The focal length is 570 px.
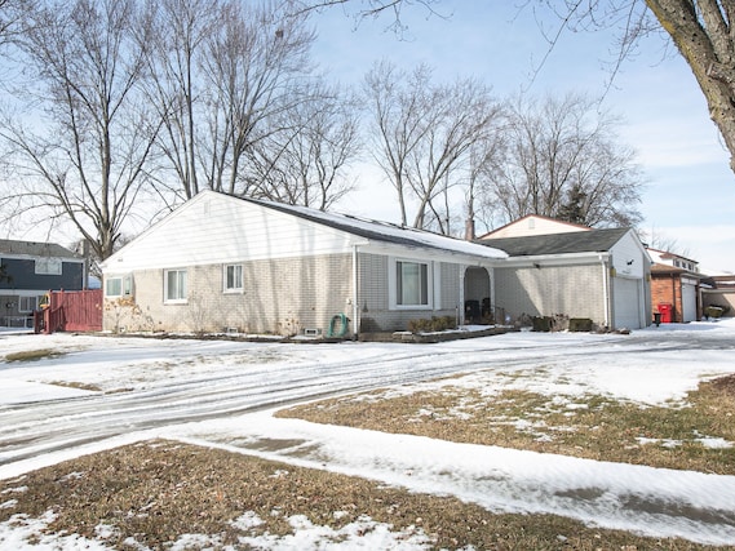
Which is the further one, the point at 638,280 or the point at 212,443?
the point at 638,280

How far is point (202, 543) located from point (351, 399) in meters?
4.41

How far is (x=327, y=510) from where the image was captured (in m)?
3.55

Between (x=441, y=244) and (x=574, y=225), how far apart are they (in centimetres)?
1425

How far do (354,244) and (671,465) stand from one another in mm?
12393

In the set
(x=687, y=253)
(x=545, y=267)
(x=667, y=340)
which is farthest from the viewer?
(x=687, y=253)

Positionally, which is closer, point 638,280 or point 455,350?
point 455,350

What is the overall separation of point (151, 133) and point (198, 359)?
69.4ft

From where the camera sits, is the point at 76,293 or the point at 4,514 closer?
the point at 4,514

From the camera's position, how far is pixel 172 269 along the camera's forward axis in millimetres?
20883

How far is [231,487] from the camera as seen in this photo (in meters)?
4.03

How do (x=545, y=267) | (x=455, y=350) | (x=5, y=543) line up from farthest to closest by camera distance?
(x=545, y=267) > (x=455, y=350) > (x=5, y=543)

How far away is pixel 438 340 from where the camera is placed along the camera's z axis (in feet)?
51.4

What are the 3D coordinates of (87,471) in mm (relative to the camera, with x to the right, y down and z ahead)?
(-2270, 1590, 4573)

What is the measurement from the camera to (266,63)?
28.8 meters

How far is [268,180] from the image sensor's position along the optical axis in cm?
3499

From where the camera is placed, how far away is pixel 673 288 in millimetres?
28774

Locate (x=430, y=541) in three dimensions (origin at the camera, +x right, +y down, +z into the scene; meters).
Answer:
(0.33, 1.41, 3.05)

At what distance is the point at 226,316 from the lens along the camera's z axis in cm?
1913

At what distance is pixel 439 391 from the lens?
25.4ft

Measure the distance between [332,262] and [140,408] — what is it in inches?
383

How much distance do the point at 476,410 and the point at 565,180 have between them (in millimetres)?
42764

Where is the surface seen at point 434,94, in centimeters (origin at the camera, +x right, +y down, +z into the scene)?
(438, -1181, 3759)
